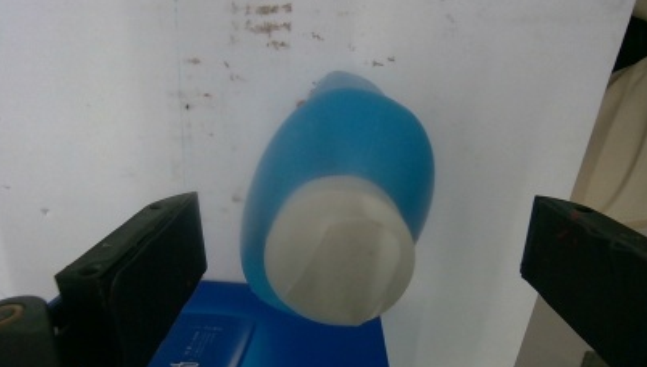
**Estimate the distance from the camera to the spot at pixel (427,113).
(1) 261 mm
(2) 393 mm**
(1)

**Distance to the spot at pixel (618,29) exceeds distance to the bottle at (340,184) by how much?
(1) 92 mm
(2) 171 mm
(3) 318 mm**
(2)

**Give me the depth of the spot at pixel (340,37).
(1) 483 mm
(2) 955 mm
(3) 1887 mm
(4) 245 mm**
(4)

**Report the depth value at the spot at pixel (15,243).
(1) 282 mm
(2) 171 mm**
(1)

**Depth order question: does the spot at pixel (548,89) come after the spot at pixel (633,332) going away from the camera?
(1) Yes
(2) No**
(1)

**Give me the depth of the spot at pixel (385,136).
(1) 92 mm
(2) 45 mm
(3) 65 mm
(4) 32 mm**
(1)

**The bottle at (340,184) is how far from the spot at pixel (427,113)?
(1) 121 mm
(2) 205 mm
(3) 42 mm
(4) 71 mm**
(2)

**How far is the spot at pixel (15,243) away from the spot at pixel (548,89)?
(1) 305 mm
(2) 619 mm
(3) 214 mm
(4) 434 mm**
(4)

